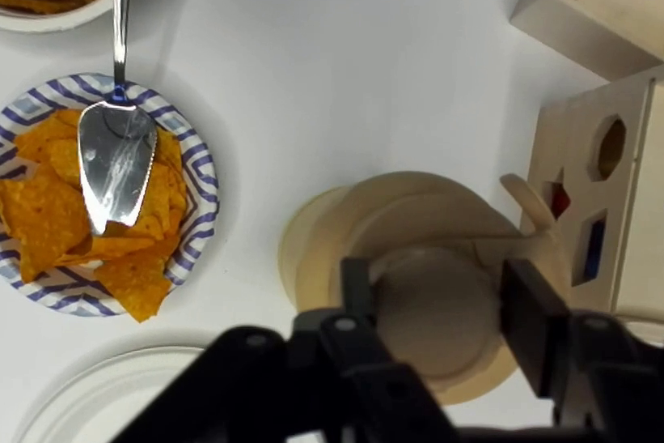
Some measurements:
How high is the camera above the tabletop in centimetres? 42.4
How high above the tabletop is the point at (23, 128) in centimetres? 3.1
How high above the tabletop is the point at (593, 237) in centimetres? 8.8
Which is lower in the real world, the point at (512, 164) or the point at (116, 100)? point at (512, 164)
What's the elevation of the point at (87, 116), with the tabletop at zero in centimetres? 3.2
